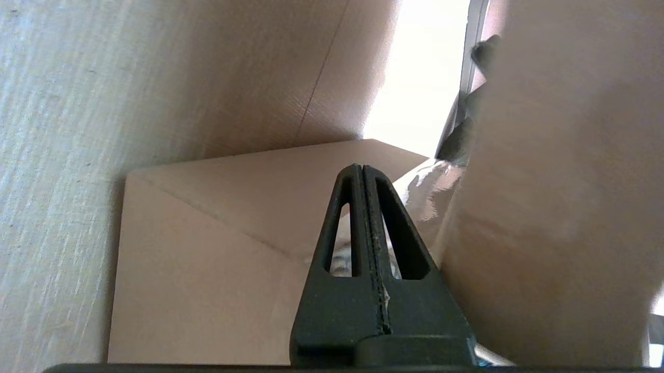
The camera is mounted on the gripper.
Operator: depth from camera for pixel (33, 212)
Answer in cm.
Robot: I'd say 17 cm.
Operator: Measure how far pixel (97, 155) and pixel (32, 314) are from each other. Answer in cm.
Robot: I'd say 9 cm.
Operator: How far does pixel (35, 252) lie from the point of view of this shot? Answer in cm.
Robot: It's about 17 cm away.
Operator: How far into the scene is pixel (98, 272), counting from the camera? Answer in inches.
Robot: Approximately 8 in.
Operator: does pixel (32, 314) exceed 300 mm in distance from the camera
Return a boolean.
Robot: False
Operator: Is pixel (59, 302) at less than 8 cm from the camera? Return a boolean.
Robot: False
